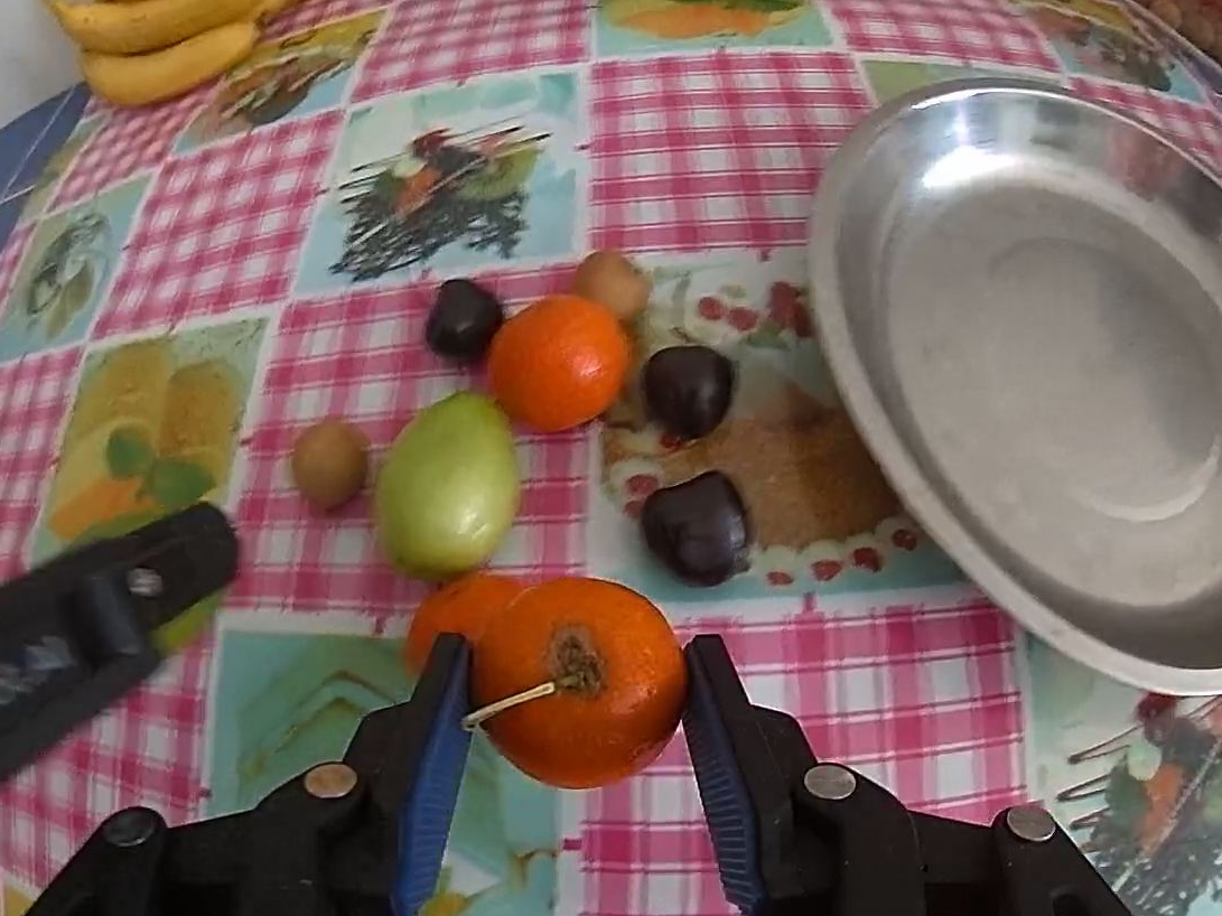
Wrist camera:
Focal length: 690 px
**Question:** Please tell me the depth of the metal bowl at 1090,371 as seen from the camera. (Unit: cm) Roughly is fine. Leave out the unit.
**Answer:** 19

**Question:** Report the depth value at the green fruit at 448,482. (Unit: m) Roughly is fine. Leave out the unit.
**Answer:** 0.18

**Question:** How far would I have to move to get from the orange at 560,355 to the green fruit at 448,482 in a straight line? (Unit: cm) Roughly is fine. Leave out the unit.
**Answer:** 5

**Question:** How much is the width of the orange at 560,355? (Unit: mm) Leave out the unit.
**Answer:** 40

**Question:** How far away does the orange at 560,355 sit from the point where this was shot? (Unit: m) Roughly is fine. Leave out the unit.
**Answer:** 0.19

